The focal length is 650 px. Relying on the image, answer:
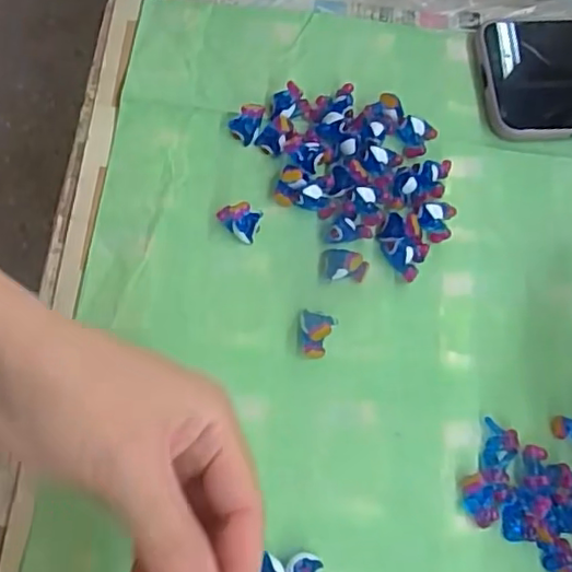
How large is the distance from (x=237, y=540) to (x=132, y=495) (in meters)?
0.040

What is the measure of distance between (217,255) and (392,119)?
0.123 meters

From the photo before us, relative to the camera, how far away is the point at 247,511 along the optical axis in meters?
0.219

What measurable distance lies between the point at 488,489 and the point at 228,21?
28.2 cm

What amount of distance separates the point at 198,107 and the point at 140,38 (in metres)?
0.060

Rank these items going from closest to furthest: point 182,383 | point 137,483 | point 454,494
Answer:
point 137,483
point 182,383
point 454,494

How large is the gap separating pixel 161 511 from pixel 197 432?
0.090 feet

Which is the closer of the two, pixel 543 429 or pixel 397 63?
pixel 543 429

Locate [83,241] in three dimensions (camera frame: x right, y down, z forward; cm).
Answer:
(-10.4, -2.3, 32.8)

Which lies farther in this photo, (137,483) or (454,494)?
(454,494)

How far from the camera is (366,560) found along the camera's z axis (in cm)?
30.2

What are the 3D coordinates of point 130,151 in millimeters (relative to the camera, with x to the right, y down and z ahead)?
(-84, -72, 343)

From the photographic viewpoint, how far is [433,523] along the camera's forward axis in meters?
0.309

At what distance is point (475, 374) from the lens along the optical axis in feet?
1.086

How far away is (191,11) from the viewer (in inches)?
14.60

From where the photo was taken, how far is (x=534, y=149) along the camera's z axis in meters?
0.368

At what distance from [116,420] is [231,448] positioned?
0.042 metres

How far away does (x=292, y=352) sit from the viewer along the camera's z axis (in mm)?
322

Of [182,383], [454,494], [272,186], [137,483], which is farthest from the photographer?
[272,186]

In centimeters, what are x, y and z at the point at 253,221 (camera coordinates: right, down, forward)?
(-1.7, -3.3, 33.0)

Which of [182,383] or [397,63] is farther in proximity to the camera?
[397,63]

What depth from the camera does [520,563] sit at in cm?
30.9

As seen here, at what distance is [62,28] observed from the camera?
1180 mm
